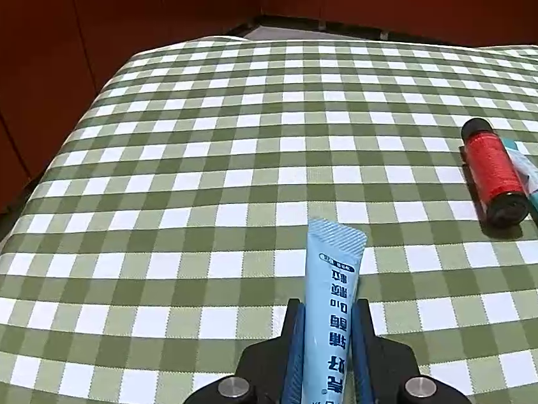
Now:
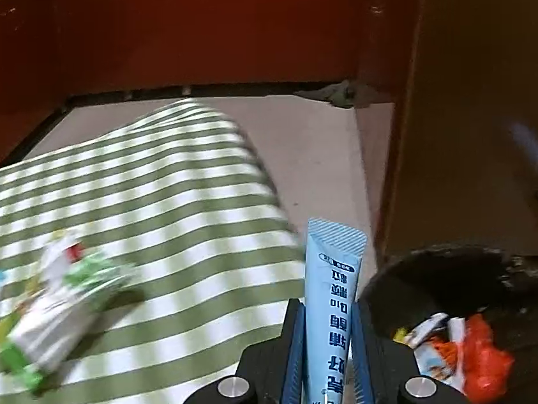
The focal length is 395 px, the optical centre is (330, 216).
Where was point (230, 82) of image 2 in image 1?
[431, 37]
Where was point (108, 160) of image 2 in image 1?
[536, 77]
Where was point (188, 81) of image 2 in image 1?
[387, 27]
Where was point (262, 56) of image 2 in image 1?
[468, 21]
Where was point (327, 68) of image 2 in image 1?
hidden
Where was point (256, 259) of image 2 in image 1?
out of view
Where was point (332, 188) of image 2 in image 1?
hidden
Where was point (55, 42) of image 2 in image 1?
out of view
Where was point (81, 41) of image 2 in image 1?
out of view
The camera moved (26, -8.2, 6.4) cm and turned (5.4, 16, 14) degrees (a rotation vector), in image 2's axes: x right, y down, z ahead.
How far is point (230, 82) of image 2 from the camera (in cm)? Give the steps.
In image 1: (431, 37)
Lens distortion: too large to triangulate
Depth by eye ~ 173.1 cm
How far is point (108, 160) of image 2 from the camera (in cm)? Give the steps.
In image 1: (536, 77)
Lens distortion: too large to triangulate
Depth by eye ~ 30.5 cm
